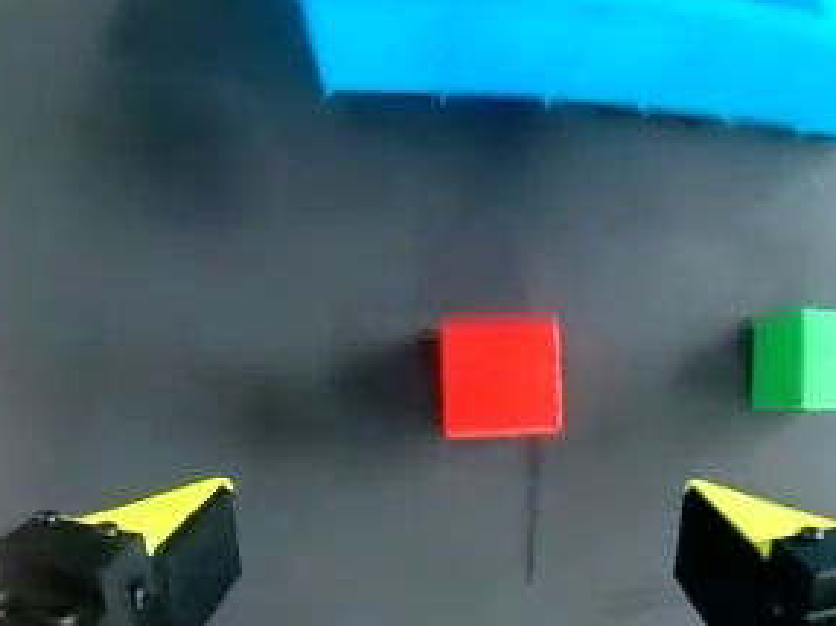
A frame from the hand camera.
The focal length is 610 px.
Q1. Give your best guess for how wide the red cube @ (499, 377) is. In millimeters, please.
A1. 32 mm

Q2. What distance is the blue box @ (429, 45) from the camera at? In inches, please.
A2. 6.4 in

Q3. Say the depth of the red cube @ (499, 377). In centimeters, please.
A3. 15.1 cm

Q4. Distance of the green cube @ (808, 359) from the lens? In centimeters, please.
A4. 15.9 cm

